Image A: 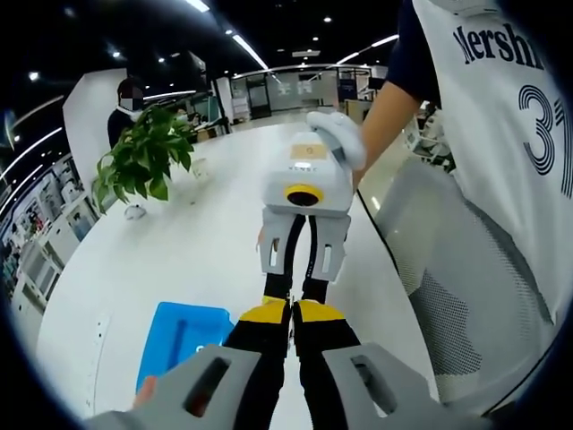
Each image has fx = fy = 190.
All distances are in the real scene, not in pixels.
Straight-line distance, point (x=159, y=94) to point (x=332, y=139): 630.4 centimetres.
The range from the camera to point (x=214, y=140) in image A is 140.4 centimetres.
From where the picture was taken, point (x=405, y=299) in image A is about 22.4 centimetres away.
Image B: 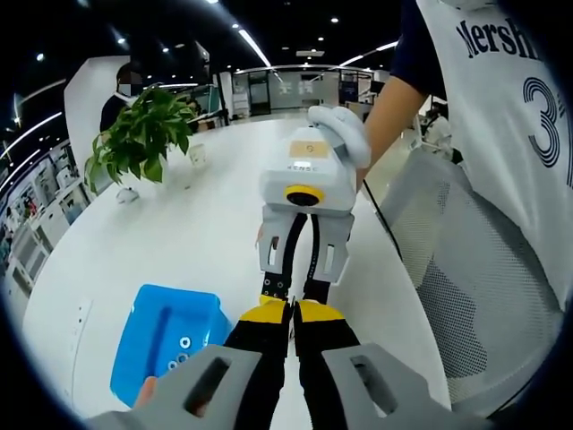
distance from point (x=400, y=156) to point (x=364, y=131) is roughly 321.7 centimetres
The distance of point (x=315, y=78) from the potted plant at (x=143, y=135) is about 630.9 centimetres.
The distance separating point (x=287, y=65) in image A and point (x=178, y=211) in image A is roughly 634.0 centimetres.
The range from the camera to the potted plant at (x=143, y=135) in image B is 30.7 centimetres.
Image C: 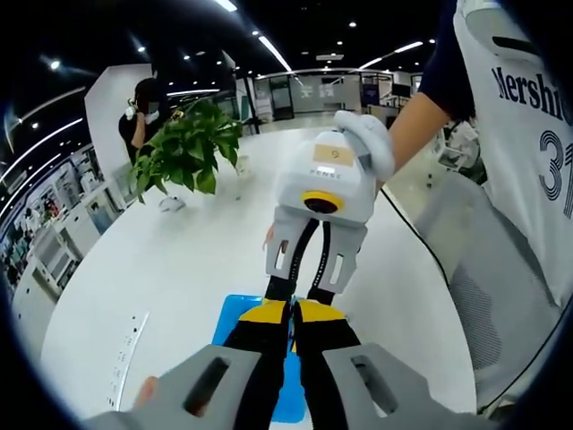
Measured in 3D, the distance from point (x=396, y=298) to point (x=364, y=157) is 25.2 centimetres.
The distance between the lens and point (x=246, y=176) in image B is 54.0 centimetres.
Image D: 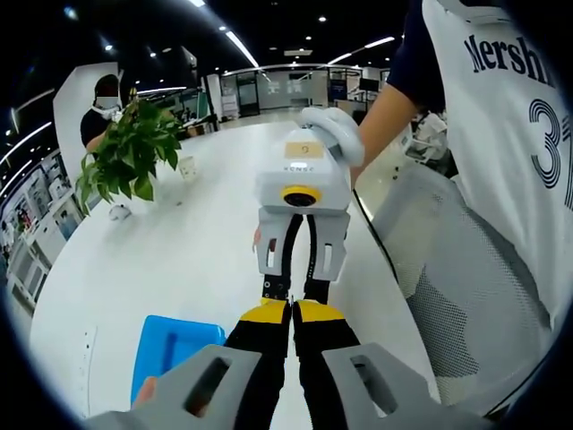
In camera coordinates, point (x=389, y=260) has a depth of 30.2 centimetres.
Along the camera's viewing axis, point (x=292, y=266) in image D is 30.6 centimetres out.
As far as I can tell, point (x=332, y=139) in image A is 13.4 centimetres from the camera.
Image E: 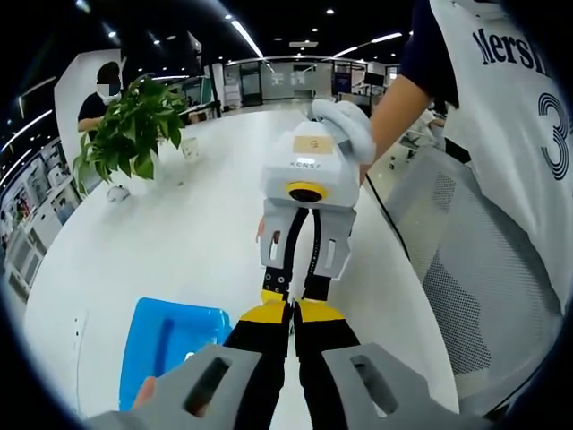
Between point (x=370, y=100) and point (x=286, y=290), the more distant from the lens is point (x=370, y=100).
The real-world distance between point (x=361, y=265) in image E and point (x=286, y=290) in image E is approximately 14.0 centimetres.
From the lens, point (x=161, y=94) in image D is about 378.5 centimetres away.
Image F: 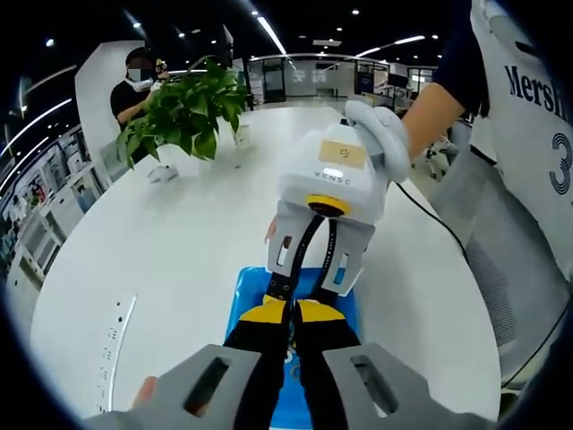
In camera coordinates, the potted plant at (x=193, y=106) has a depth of 31.9 centimetres.
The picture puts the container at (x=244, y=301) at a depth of 18.7 centimetres.
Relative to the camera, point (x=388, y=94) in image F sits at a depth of 392.6 centimetres.
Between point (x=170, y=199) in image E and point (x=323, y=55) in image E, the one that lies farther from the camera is point (x=323, y=55) in image E.
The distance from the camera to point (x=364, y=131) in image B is 12.3 centimetres.
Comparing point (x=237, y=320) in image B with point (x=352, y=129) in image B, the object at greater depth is point (x=237, y=320) in image B.
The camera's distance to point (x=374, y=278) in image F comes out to 23.4 centimetres.
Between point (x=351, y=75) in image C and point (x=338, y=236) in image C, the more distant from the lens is point (x=351, y=75) in image C.
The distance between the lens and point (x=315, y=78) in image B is 485.6 centimetres.
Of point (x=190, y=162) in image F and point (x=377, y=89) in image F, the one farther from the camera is point (x=377, y=89) in image F.
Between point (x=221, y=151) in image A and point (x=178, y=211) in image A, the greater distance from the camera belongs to point (x=221, y=151) in image A.
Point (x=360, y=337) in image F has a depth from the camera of 17.5 centimetres.
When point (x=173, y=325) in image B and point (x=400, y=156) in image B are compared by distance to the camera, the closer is point (x=173, y=325) in image B.
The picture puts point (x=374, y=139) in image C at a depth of 11.1 centimetres.
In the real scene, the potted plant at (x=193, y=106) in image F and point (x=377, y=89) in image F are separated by 587.6 centimetres, point to point.
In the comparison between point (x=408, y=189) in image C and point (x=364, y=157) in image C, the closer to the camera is point (x=364, y=157) in image C.
